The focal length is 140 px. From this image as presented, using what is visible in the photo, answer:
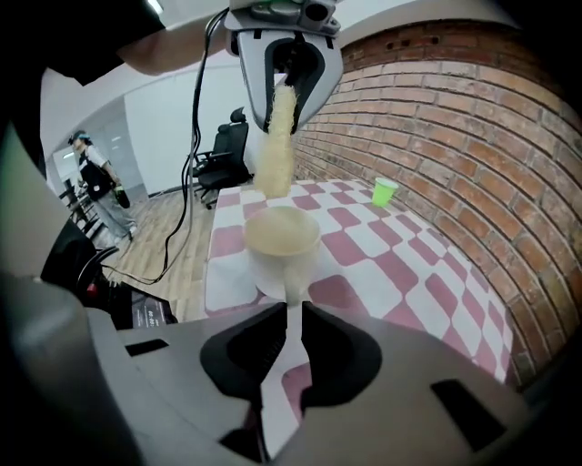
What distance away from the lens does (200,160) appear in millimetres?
1626

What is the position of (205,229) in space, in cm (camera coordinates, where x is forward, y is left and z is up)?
(152.6, 106.5, 6.3)

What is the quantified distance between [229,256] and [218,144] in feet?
7.429

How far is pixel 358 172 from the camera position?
611mm

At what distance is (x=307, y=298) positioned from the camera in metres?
0.179

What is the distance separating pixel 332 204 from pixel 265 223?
0.950ft

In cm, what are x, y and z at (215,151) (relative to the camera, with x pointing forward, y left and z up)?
(176.0, 117.6, 128.2)

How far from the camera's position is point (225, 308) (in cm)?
16.1

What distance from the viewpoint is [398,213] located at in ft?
1.255

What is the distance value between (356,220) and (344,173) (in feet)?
1.666

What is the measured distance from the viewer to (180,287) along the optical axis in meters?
0.972

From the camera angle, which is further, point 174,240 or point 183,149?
point 183,149

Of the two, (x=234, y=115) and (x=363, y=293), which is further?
(x=234, y=115)

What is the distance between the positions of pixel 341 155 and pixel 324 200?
490 millimetres

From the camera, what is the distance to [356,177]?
24.81 inches

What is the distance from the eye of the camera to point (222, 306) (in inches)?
6.42

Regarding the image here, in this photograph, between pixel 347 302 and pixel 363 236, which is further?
pixel 363 236

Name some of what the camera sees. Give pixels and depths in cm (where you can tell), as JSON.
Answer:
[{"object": "brick wall", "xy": [474, 117]}, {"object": "brush", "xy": [277, 146], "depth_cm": 9.2}, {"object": "cup", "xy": [282, 233]}]
